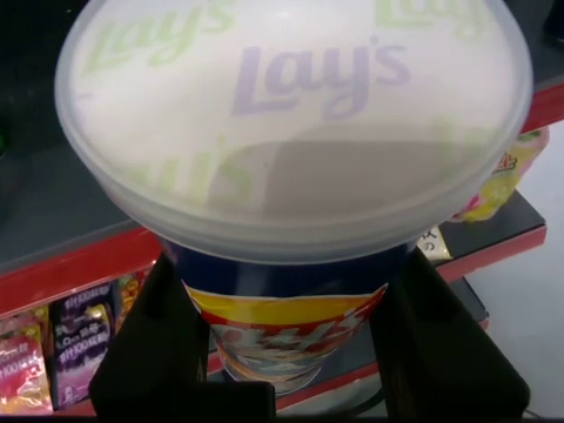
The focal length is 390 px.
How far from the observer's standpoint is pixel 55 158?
0.392m

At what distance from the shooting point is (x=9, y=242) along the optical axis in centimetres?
33.0

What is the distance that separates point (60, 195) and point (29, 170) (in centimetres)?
6.1

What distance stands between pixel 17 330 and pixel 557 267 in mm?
1480

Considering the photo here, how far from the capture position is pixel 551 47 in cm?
40.6

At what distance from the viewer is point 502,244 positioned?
2.476 ft

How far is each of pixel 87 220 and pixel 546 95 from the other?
44.0 cm

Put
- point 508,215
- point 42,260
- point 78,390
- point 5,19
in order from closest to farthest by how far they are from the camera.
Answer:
point 42,260 < point 5,19 < point 78,390 < point 508,215

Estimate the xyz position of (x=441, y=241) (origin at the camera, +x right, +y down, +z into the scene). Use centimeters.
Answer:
(29.9, 5.8, 73.9)

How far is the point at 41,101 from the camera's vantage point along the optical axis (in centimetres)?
45.5

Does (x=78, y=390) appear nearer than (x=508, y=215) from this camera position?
Yes

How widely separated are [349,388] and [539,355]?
22.11 inches

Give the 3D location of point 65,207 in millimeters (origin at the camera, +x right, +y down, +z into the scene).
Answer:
(-204, -4, 348)

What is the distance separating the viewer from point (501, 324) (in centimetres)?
117.9

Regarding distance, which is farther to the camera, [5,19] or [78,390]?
[78,390]

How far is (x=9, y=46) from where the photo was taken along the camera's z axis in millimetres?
452

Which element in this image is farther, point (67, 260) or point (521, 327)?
point (521, 327)

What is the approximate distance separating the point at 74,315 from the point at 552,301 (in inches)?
51.82

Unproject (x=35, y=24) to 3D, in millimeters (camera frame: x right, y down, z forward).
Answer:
(-297, -227, 447)

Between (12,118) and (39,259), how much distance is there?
0.230 metres

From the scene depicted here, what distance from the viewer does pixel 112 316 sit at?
698 mm

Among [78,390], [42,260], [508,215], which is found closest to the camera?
[42,260]

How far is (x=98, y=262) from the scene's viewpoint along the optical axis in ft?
1.070
